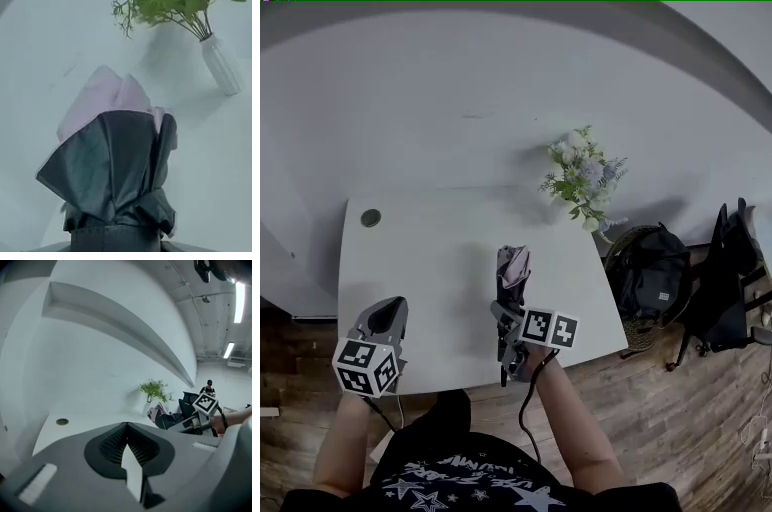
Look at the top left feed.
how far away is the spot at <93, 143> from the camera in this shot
3.8 in
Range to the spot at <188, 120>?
14.5 in
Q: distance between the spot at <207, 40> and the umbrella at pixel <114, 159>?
12.8 in
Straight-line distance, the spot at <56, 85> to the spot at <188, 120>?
14.6 in
